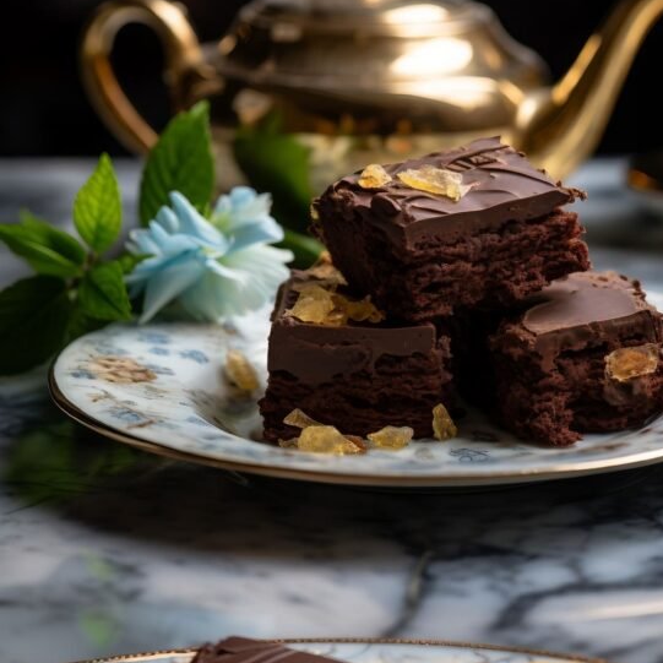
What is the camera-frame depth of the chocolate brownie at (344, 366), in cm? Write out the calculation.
Edges: (266, 355), (451, 356)
True size parallel to the image plane ≈ 4.8 cm
Size in the image = √((451 - 266)² + (356 - 355)²) = 185 px
Focal length ≈ 3170 px
Distance from the camera = focal length × true size / size in the image = 3170 × 4.8 / 185 = 82.2 cm
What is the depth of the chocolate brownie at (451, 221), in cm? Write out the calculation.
Edges: (326, 249), (580, 194)
True size parallel to the image plane ≈ 6.9 cm
Size in the image = √((580 - 326)² + (249 - 194)²) = 260 px
Distance from the camera = focal length × true size / size in the image = 3170 × 6.9 / 260 = 84.1 cm
